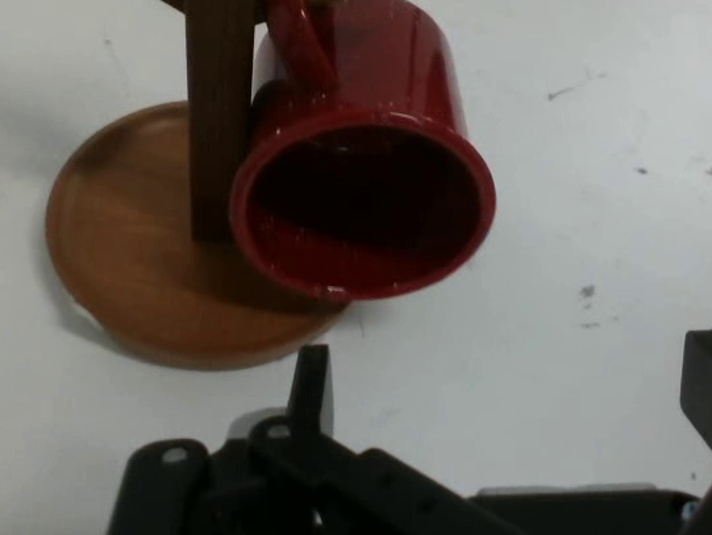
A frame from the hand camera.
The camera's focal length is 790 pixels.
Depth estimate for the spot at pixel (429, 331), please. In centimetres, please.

~37.4cm

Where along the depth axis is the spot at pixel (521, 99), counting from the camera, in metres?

~0.473m

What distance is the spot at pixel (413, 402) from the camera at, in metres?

~0.353m

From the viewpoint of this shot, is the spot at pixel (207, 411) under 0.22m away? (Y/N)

N

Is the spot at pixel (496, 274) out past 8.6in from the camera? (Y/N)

Y

